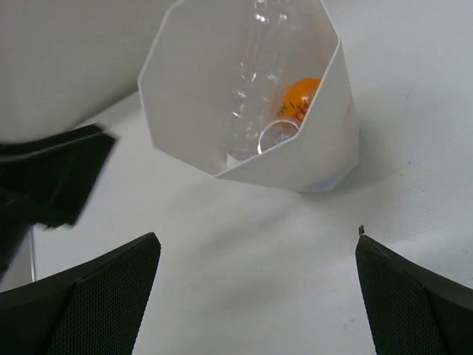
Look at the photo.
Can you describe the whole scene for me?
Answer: A white container with angled sides sits on a pale, smooth surface, with a clear plastic item and a shiny orange object inside it. Two dark gripper fingers reach in from the bottom corners. A blurry dark object pokes in from the left side.
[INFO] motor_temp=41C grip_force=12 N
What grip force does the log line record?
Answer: The log line records a grip force of 12 N.
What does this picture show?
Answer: It shows a white, angular container holding a clear plastic item and something orange, seen from just behind a pair of dark gripper fingers.
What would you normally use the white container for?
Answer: It is normally used for holding or collecting things.
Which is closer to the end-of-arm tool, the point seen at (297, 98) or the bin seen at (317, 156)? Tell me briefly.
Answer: closer: the bin
